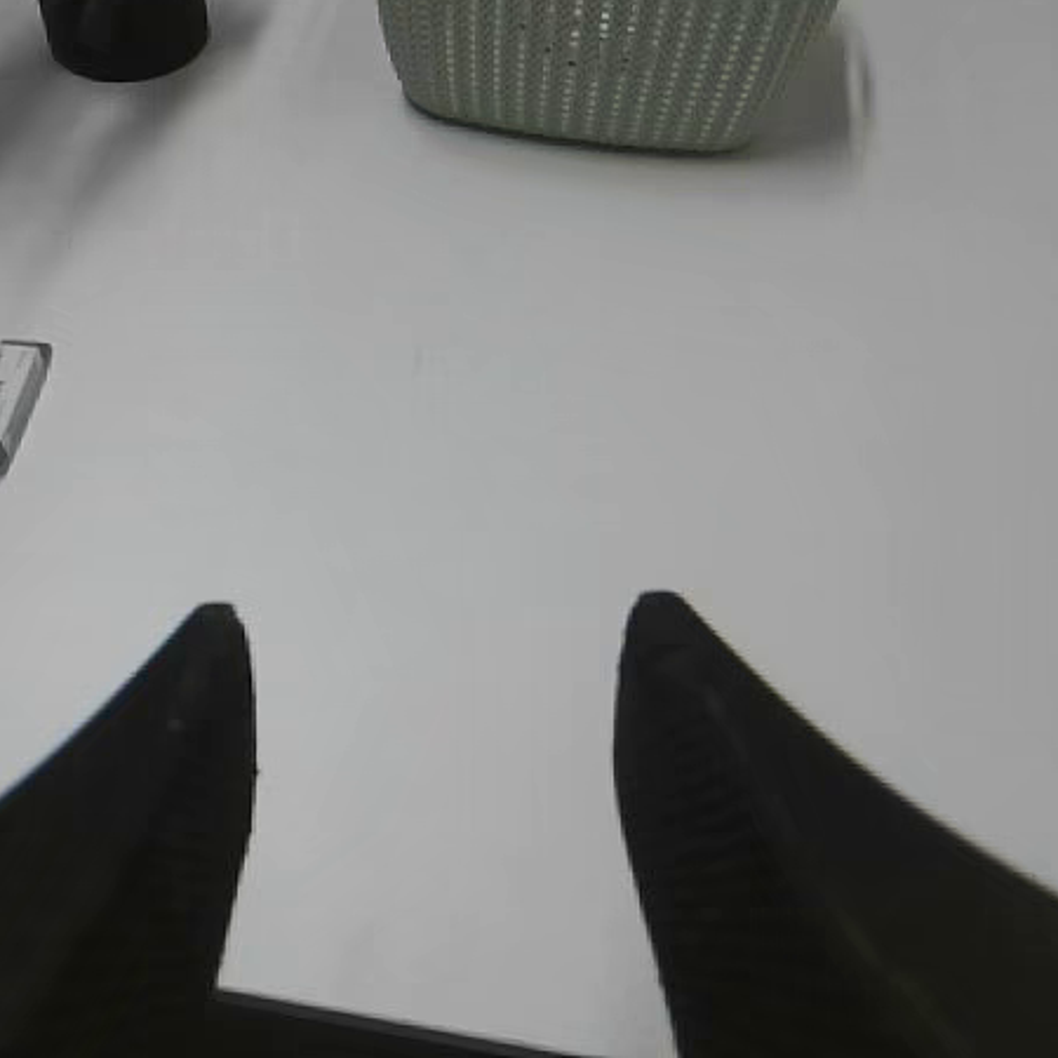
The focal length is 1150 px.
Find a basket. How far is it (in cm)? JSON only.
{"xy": [661, 36], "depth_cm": 46.2}
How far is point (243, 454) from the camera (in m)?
0.41
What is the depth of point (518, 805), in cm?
33.2
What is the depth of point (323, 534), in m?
0.39
